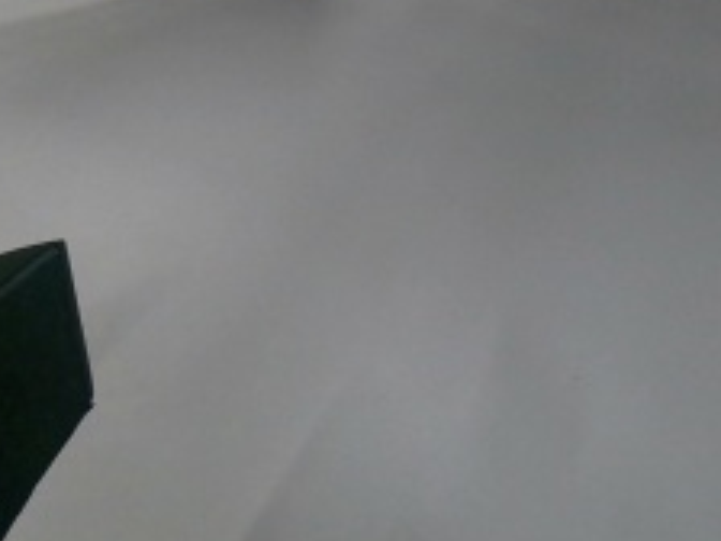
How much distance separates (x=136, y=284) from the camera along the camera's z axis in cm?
17.8

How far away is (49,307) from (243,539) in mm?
75

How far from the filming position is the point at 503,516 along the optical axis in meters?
0.139

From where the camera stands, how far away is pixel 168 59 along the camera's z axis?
0.244m

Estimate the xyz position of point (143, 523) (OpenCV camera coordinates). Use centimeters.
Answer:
(-4.3, 5.1, 13.9)

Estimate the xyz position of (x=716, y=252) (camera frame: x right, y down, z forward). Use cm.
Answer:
(9.5, -0.5, 18.4)

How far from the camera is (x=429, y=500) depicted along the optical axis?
14.1 cm

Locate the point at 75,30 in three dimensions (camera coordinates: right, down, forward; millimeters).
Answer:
(-103, -87, 256)

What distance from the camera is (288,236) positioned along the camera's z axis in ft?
0.621

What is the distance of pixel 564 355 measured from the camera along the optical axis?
0.163 meters

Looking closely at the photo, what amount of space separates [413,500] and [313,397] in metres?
0.032

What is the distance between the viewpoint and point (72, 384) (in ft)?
0.281

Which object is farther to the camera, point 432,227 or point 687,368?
point 432,227

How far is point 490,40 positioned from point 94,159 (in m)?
0.140

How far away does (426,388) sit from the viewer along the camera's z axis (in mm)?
158

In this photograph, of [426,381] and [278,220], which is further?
[278,220]

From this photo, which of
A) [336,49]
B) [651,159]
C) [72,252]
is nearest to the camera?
[72,252]

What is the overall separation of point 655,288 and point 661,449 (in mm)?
46

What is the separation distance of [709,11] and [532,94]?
0.090 m

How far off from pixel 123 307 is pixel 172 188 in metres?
0.043

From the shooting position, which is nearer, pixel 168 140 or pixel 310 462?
pixel 310 462

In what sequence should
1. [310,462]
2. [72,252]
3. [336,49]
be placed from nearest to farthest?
[310,462], [72,252], [336,49]

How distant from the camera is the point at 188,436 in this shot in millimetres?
151
